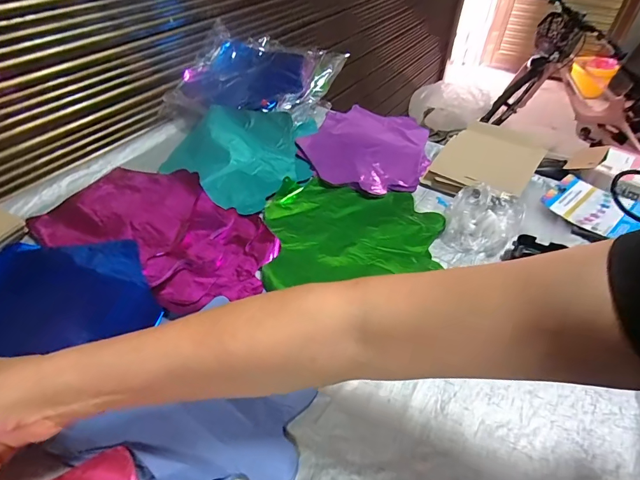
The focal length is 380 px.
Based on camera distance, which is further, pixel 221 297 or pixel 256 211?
pixel 256 211

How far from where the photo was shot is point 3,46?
0.59 m

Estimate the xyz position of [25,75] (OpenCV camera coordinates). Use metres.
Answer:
(-0.476, -0.266, 0.619)

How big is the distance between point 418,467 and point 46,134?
0.75m

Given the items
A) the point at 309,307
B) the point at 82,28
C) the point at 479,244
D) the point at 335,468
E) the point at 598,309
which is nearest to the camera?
the point at 598,309

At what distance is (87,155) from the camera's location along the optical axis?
2.288ft

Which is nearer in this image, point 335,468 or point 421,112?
point 335,468

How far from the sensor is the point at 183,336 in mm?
268

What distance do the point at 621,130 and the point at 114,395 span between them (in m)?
2.27

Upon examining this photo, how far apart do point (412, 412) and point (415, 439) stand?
0.03 meters

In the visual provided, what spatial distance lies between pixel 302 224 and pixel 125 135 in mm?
433

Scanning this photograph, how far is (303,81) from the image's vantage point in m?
0.74

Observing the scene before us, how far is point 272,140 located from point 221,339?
46.3 centimetres

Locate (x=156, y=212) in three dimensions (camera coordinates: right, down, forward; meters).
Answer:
(-0.244, -0.041, 0.565)

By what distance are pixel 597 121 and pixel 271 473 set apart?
6.998ft

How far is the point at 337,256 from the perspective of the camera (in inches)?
19.82

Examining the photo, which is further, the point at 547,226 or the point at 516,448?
the point at 547,226

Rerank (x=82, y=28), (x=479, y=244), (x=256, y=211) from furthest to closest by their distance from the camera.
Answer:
1. (x=82, y=28)
2. (x=256, y=211)
3. (x=479, y=244)

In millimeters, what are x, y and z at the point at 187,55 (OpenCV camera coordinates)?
(-271, -377, 775)

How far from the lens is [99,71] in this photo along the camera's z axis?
69.0 cm

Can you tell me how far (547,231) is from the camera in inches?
20.86

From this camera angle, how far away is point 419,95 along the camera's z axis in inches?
76.81

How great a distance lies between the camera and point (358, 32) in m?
1.52
